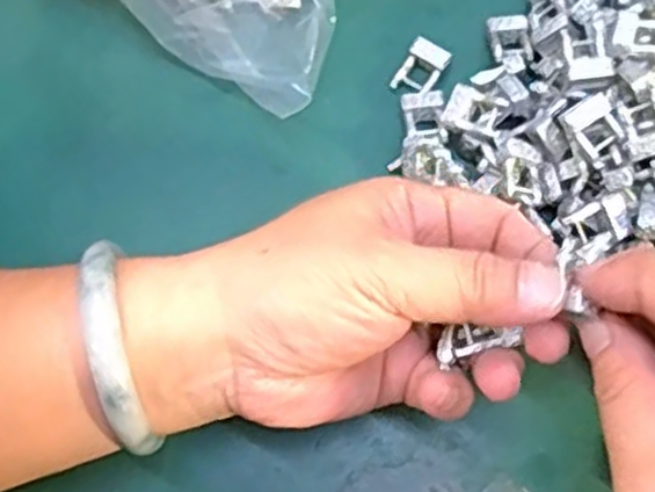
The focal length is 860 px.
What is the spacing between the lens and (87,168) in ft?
1.133

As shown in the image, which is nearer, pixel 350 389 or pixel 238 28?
pixel 350 389

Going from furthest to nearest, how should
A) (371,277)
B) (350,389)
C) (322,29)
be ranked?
(322,29) > (350,389) > (371,277)

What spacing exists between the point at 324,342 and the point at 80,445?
3.55 inches

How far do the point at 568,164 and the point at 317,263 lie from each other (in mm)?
125

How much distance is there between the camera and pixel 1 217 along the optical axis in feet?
1.124

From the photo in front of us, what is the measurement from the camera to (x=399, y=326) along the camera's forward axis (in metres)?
0.246

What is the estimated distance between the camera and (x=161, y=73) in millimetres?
352

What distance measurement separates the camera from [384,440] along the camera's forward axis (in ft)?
1.012

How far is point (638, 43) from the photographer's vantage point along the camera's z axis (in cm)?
29.6

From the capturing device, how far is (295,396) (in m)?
0.256

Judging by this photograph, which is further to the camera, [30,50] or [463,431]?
[30,50]

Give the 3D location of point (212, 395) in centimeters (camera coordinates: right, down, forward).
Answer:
(-3.4, 4.5, 25.9)

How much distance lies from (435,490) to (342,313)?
0.101 meters

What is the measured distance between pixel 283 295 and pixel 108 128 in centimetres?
14.4

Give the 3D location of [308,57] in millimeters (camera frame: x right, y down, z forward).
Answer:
(-7, -73, 331)

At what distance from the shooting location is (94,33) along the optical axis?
0.358 meters

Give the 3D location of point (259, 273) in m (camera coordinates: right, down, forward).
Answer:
(-0.019, 0.008, 0.243)

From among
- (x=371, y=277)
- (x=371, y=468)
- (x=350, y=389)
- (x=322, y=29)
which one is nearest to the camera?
(x=371, y=277)

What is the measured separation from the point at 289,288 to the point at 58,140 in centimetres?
15.3

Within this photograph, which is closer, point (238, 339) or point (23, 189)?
point (238, 339)

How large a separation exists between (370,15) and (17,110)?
147 mm

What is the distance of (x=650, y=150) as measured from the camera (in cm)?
29.1
